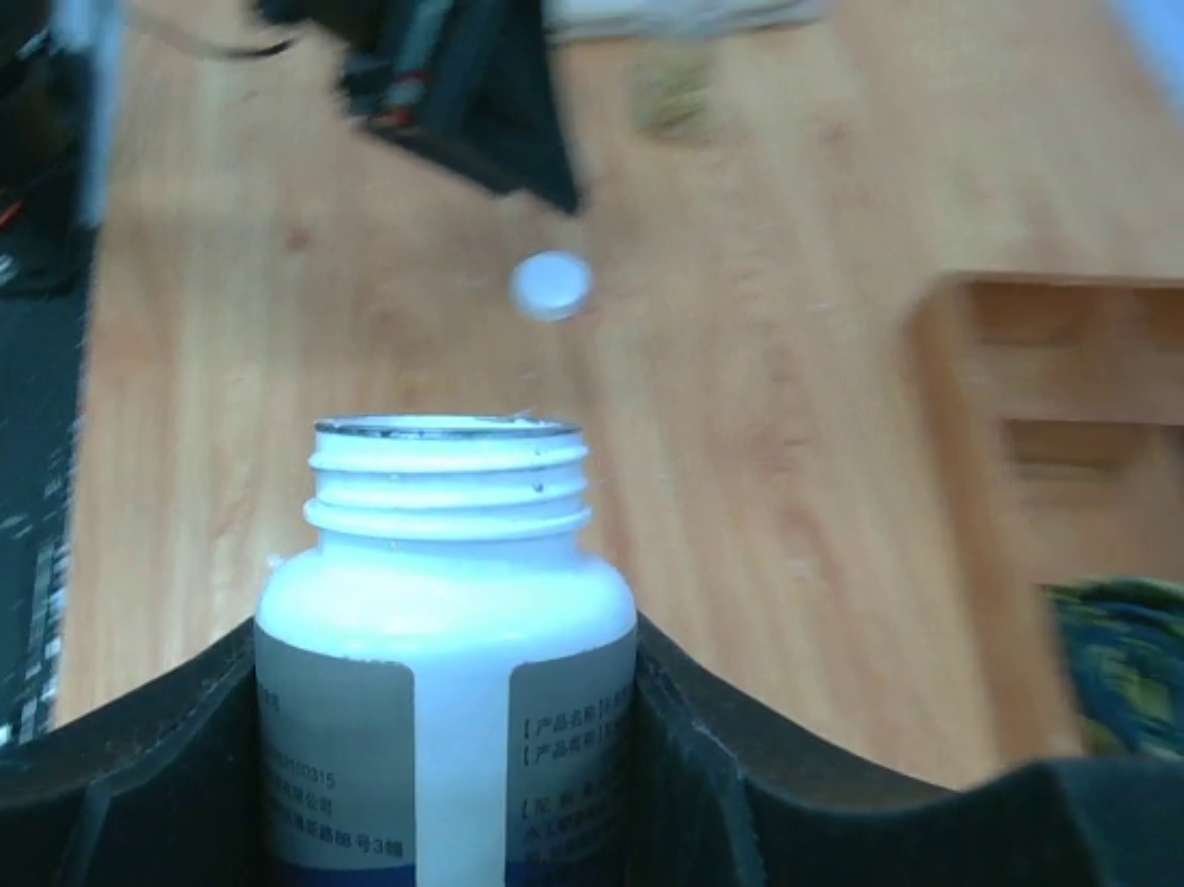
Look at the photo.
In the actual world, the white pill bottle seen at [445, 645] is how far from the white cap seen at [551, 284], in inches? 16.7 in
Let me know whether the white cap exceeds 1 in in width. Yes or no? Yes
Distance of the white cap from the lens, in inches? 19.1 in
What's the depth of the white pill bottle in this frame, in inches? 3.5 in
